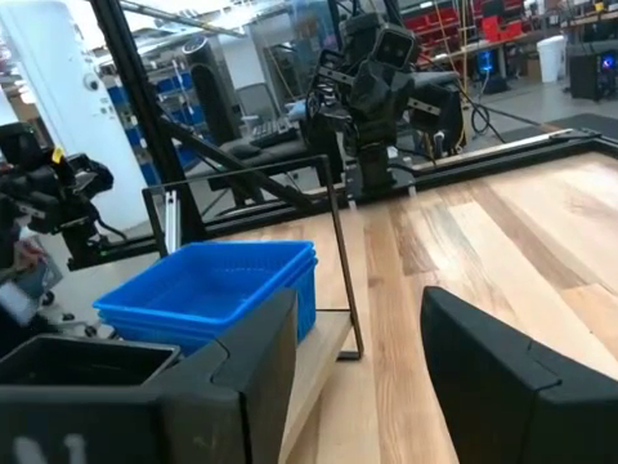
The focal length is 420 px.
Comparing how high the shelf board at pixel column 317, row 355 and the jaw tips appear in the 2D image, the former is lower.
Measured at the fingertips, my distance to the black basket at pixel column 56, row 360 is 0.296 meters.
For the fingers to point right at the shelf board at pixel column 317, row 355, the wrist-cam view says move down.
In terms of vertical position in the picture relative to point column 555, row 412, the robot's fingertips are further up.
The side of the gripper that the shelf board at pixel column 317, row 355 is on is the left.
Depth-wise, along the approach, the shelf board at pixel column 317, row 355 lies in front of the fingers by 0.179 meters.
